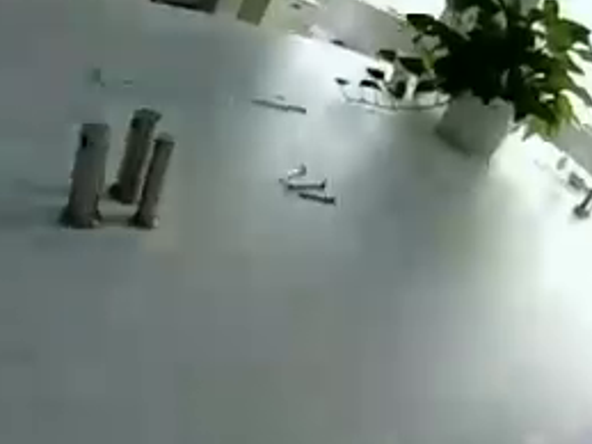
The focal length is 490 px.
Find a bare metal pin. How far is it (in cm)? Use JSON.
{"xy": [147, 216], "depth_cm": 29.5}
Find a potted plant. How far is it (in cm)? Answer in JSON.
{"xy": [506, 62], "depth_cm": 73.2}
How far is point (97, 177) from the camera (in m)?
0.271
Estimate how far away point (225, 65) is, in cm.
60.7
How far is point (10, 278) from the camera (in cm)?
22.3
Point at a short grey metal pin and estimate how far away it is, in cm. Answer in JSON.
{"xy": [81, 216], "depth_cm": 27.3}
